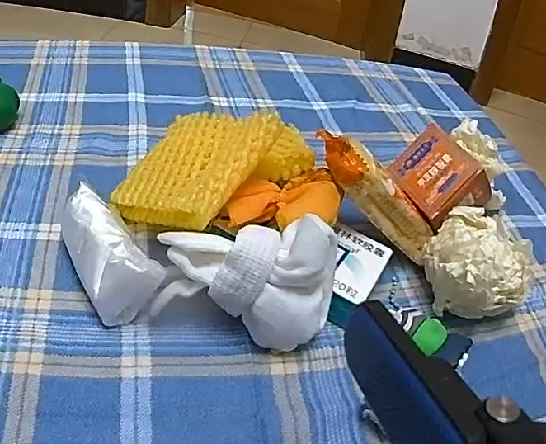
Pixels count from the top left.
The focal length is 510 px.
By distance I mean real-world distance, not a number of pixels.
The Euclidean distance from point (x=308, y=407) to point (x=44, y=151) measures 23.1 cm.
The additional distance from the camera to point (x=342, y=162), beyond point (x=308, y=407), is 4.0 cm.
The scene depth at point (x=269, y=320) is 21.7 cm.
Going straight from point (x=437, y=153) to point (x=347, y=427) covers 16.5 cm.
